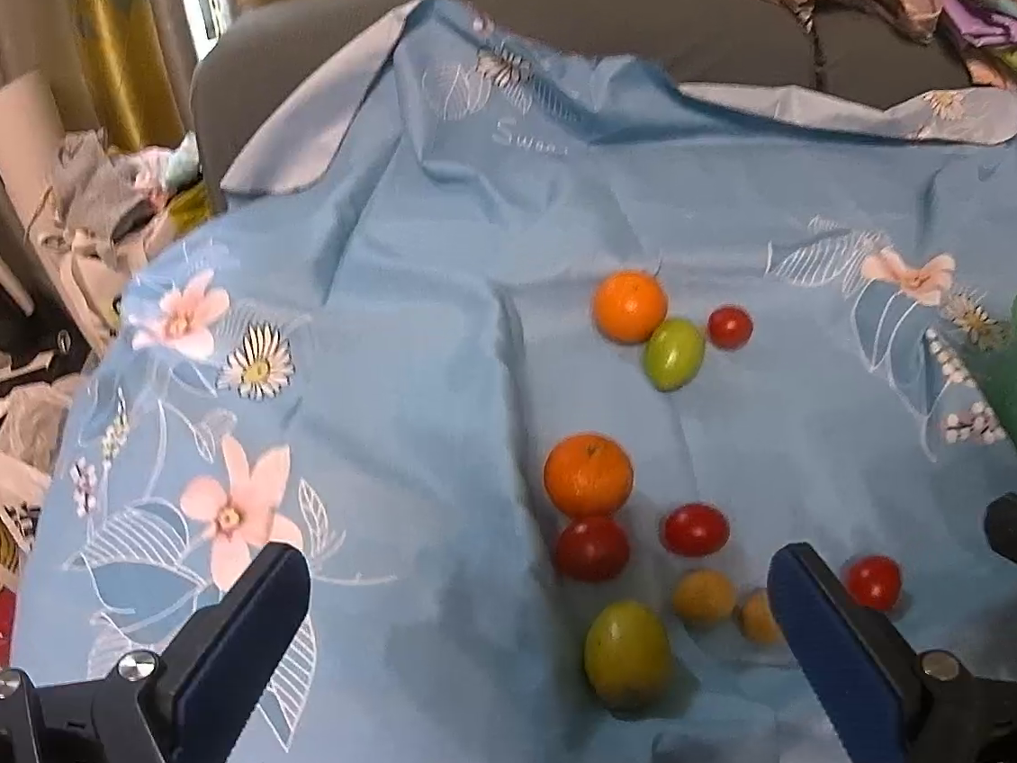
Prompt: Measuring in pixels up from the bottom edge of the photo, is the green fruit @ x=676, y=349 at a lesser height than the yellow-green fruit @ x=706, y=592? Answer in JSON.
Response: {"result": "no"}

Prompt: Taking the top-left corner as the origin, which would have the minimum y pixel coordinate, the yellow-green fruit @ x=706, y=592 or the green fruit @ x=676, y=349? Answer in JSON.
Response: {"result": "the green fruit"}

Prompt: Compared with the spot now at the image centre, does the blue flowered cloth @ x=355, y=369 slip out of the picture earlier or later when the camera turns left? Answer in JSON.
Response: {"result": "later"}

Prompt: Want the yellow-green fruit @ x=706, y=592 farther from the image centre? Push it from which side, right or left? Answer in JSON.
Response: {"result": "left"}

